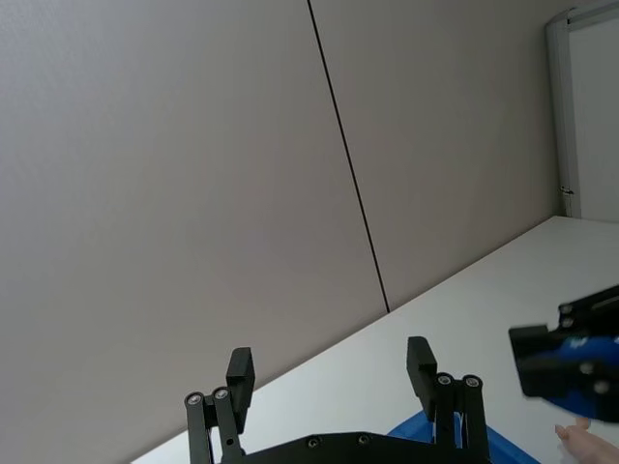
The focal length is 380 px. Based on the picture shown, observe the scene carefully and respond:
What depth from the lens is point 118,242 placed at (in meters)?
0.426

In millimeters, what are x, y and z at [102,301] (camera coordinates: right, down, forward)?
(-236, 84, 427)

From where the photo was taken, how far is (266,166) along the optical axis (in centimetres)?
49.0

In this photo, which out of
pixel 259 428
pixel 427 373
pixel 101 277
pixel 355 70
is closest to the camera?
pixel 427 373

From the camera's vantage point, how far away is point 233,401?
0.153m

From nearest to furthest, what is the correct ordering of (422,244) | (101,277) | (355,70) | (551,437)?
1. (551,437)
2. (101,277)
3. (355,70)
4. (422,244)

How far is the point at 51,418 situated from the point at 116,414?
65 mm

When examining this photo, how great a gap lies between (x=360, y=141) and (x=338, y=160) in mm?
45

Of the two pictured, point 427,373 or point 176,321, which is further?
point 176,321

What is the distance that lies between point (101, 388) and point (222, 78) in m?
0.389

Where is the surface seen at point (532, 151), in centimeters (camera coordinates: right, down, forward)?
(41.6, -14.1, 71.3)

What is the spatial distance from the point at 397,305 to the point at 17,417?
0.510 metres

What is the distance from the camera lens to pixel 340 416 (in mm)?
438

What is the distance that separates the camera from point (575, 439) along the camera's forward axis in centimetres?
29.6

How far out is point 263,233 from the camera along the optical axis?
502mm

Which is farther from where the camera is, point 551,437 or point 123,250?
point 123,250

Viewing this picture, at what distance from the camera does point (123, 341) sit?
443 millimetres

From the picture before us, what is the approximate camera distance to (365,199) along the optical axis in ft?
1.853

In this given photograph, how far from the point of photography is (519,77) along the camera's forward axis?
0.668 m

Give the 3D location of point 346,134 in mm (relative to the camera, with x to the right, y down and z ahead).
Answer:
(49, -128, 535)

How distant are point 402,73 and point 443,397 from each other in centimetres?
51.1

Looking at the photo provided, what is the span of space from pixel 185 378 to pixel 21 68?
0.385 m
